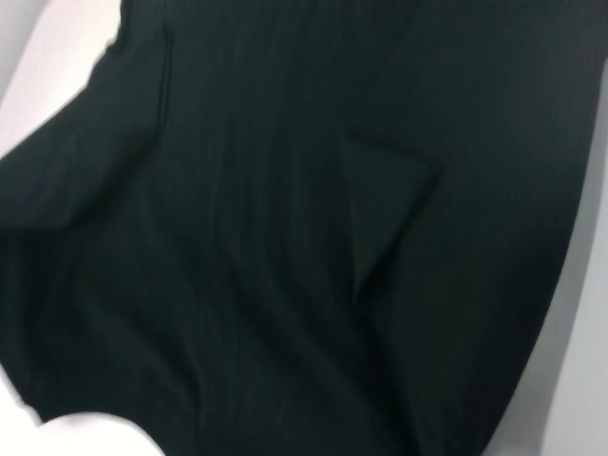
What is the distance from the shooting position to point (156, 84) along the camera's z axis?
19.00 inches

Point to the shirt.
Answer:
(285, 237)

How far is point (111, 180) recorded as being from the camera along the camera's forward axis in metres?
0.475

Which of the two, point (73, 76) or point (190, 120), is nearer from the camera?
point (190, 120)

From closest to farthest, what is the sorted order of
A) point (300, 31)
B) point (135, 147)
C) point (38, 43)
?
point (300, 31) → point (135, 147) → point (38, 43)

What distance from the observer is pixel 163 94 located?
46.9 cm

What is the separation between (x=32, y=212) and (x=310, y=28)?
31.4cm

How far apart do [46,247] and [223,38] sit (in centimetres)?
24.1

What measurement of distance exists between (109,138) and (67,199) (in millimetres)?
66

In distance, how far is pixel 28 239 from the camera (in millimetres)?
522

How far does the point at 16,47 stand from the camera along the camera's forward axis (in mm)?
830

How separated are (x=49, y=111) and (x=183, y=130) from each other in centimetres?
27.7

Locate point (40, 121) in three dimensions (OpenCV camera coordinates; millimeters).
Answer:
(-297, -120, 642)

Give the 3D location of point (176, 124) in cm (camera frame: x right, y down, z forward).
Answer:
(-10.2, -8.0, 44.3)

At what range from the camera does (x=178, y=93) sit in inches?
17.95

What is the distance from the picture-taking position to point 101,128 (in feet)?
1.659

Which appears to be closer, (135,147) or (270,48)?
(270,48)

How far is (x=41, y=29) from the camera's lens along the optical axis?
0.769 meters
